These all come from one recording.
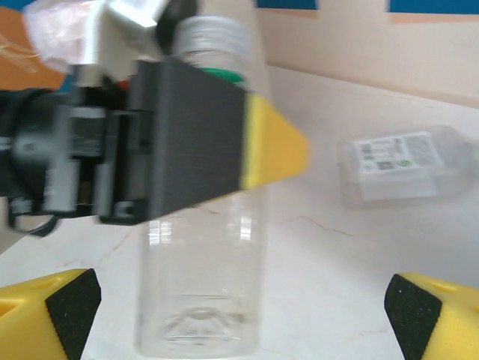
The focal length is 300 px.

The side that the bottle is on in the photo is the right.
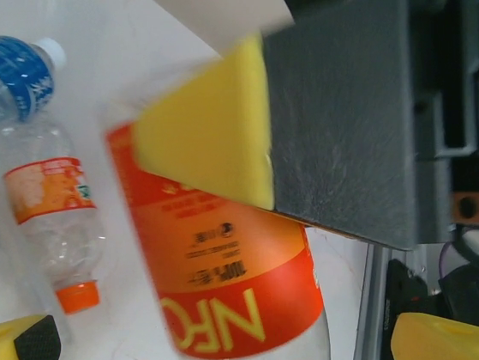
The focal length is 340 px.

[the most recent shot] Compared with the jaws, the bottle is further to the left in the image.
